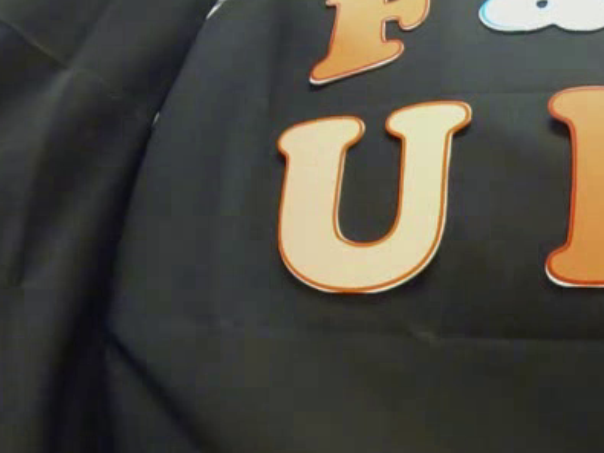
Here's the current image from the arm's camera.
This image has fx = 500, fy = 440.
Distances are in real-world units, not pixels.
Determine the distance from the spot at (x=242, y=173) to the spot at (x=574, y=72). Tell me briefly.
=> Just about 0.511 m.
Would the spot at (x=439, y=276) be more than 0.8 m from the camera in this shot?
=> Nope.
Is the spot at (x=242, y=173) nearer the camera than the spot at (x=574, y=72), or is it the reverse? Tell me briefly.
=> The spot at (x=574, y=72) sits closer.
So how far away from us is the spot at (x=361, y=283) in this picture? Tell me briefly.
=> It's 0.605 m away.
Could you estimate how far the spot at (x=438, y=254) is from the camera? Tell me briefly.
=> 0.572 m from the camera.
